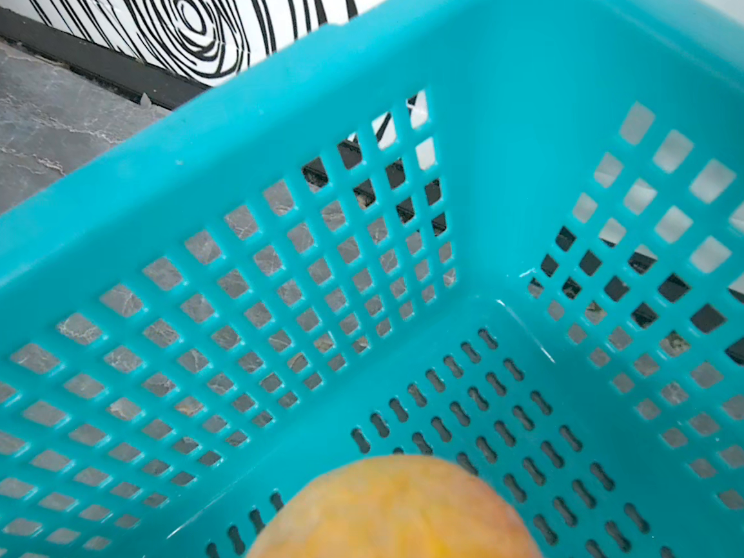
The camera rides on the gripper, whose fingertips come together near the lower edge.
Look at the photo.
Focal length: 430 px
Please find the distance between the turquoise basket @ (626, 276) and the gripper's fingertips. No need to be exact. About 4 in
